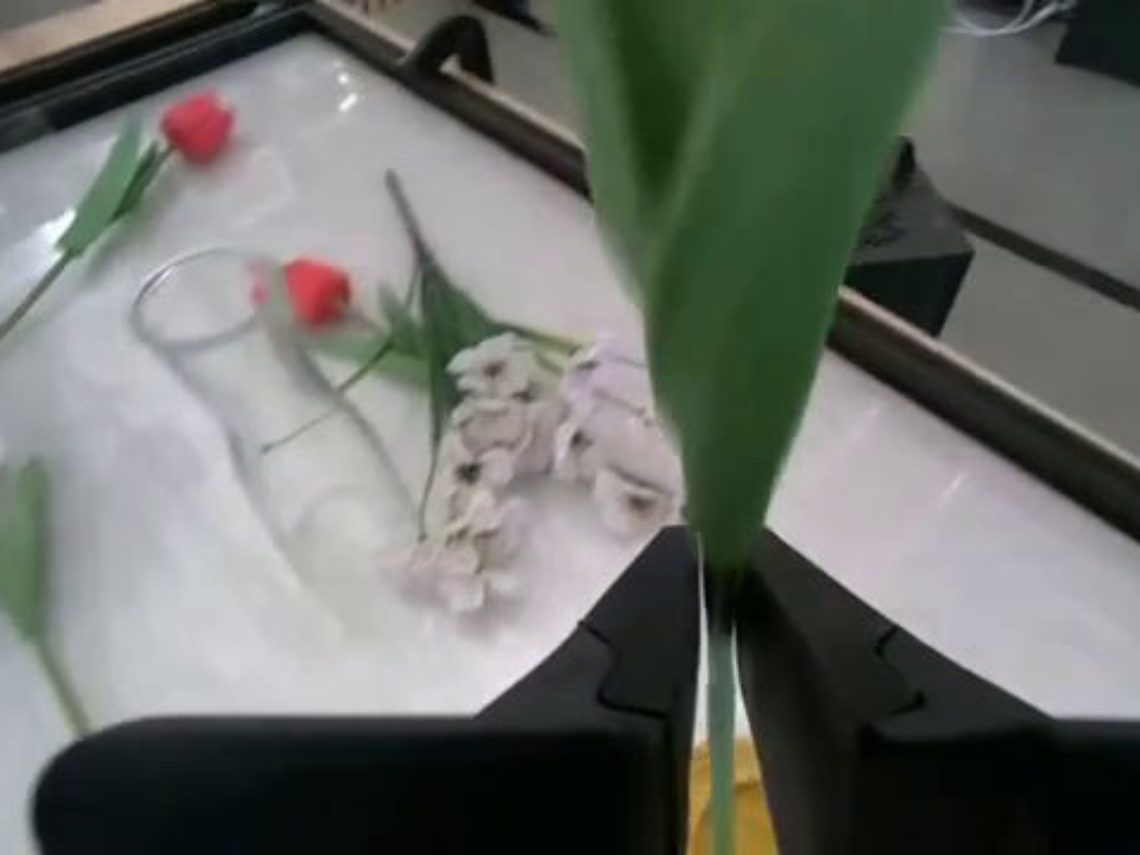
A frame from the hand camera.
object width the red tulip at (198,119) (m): 0.041
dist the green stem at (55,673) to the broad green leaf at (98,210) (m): 0.316
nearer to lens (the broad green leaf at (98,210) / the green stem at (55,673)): green stem
